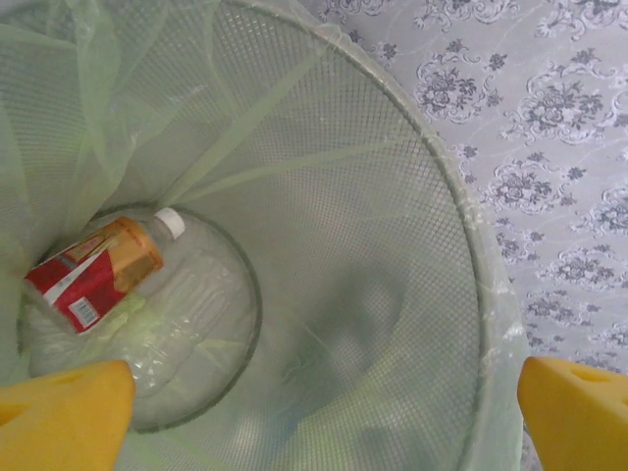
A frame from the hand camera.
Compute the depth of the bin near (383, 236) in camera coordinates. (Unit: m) 0.255m.
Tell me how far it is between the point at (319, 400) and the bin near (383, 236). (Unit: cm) 13.4cm.
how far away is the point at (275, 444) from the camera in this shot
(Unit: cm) 28.2cm.
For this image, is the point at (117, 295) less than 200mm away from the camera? No.
